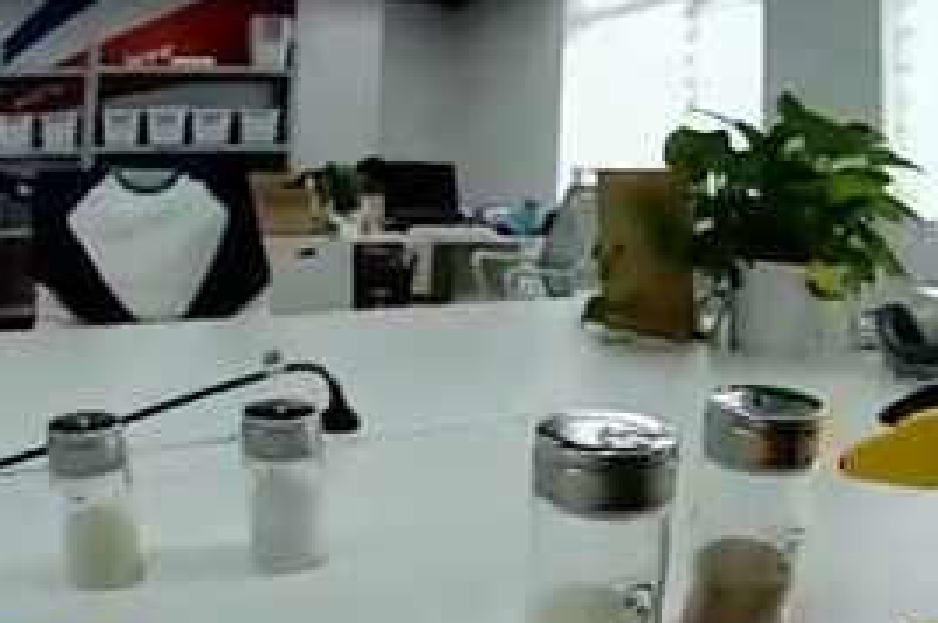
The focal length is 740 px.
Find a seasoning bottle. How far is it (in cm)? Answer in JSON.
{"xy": [603, 460], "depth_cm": 24.5}
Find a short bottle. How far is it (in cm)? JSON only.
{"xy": [89, 467], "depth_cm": 32.0}
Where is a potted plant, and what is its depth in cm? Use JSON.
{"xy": [796, 204], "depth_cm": 91.8}
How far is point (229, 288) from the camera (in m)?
1.292
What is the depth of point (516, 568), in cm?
39.8
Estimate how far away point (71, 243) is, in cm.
110.5
